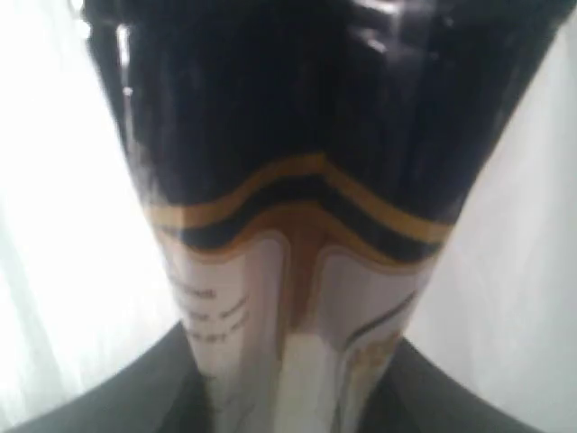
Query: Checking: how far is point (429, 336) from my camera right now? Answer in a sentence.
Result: Point (429, 336) is at a depth of 24.9 in.
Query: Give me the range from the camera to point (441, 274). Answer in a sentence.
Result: Point (441, 274) lies at roughly 24.0 in from the camera.
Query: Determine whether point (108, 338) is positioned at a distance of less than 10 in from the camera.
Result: No.
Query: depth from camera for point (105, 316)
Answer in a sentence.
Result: Point (105, 316) has a depth from the camera of 24.3 in.
